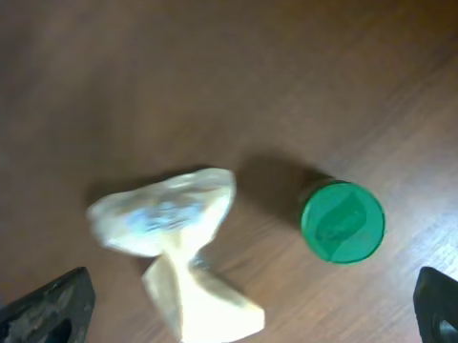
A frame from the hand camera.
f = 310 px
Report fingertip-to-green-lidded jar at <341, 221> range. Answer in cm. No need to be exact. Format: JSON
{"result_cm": 16}
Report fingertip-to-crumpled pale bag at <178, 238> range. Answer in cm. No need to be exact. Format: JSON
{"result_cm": 18}
